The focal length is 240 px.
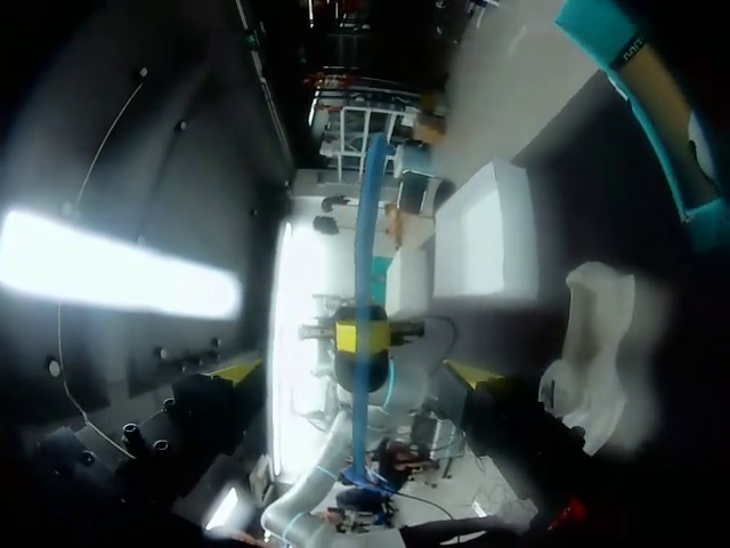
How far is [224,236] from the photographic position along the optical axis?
11.504 ft

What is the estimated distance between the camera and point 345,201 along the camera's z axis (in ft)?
15.509

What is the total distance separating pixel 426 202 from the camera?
1637 mm

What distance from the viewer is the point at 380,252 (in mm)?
4601

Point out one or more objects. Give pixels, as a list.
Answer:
- insole (367,263)

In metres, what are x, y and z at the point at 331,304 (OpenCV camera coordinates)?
(-0.193, 0.211, 1.743)

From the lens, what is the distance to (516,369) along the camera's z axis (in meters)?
0.418

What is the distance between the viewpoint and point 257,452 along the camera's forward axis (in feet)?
13.253

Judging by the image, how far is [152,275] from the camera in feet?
3.810

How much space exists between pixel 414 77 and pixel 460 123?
1.361m

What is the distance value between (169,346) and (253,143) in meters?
3.444

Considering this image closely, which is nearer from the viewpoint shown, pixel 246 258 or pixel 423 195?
pixel 423 195

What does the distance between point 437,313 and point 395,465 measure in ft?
5.935

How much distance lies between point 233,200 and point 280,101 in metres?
1.888

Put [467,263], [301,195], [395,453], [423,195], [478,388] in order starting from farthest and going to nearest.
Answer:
[301,195] > [395,453] > [423,195] > [467,263] > [478,388]

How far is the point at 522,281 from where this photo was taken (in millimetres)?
387

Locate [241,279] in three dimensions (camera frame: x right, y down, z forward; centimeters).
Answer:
(-229.8, 7.6, 436.9)

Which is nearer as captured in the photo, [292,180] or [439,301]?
[439,301]
